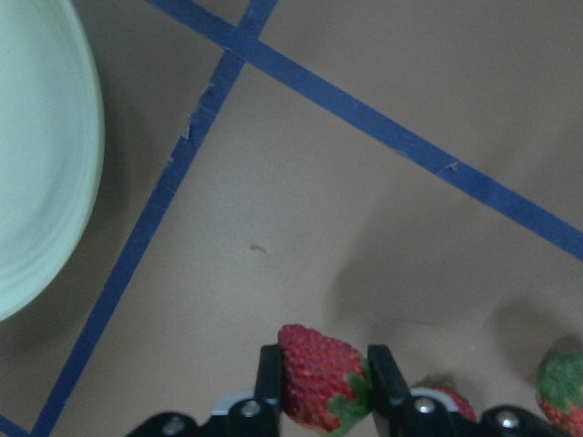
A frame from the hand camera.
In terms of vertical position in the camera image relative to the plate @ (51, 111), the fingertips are further down.
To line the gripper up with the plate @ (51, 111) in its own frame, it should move 11.6cm to the left and 10.2cm up.
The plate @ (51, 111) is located 15.7cm from the end effector's fingertips.
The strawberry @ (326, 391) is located 2.6cm from the end effector's fingertips.
